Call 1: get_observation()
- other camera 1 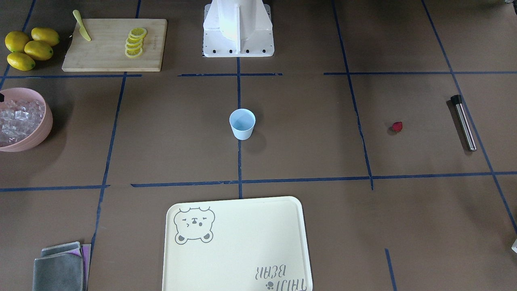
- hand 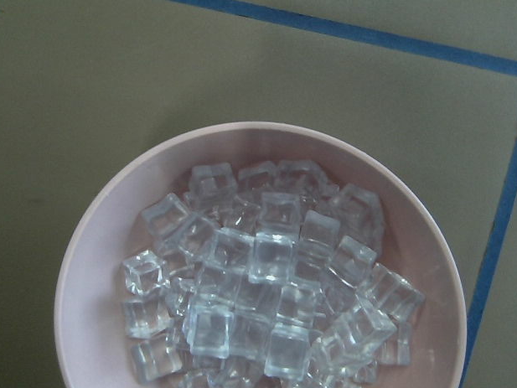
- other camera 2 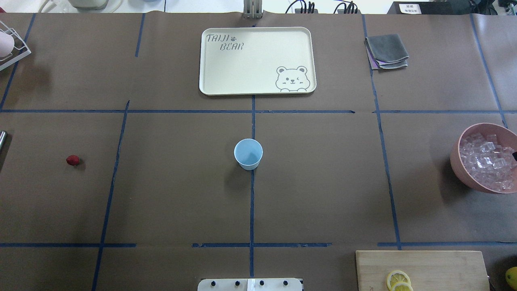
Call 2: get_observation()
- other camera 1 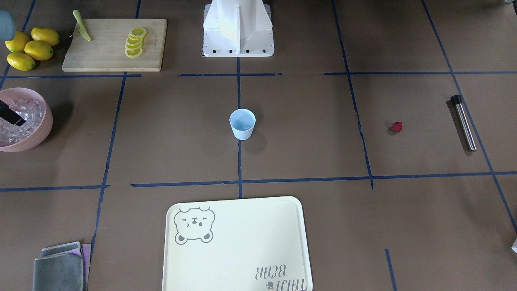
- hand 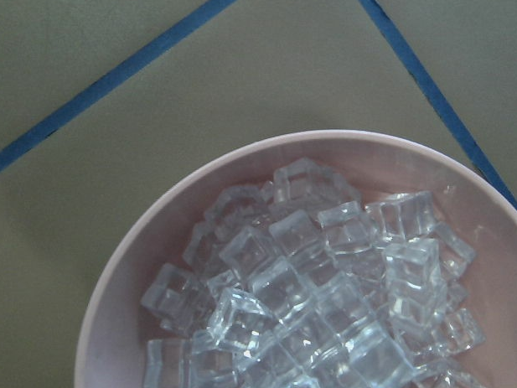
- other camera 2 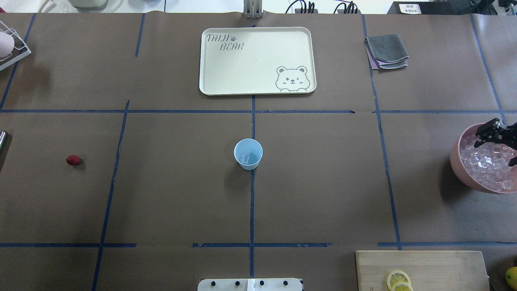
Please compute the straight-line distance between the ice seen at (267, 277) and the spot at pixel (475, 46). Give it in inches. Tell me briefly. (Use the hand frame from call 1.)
Close to 8.5 inches.
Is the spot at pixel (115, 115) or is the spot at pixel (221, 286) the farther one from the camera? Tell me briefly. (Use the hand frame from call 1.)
The spot at pixel (115, 115), it's more distant.
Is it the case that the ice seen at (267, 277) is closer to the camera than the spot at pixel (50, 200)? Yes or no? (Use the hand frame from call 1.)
yes
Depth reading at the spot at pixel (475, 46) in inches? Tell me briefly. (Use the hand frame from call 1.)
10.6 inches.
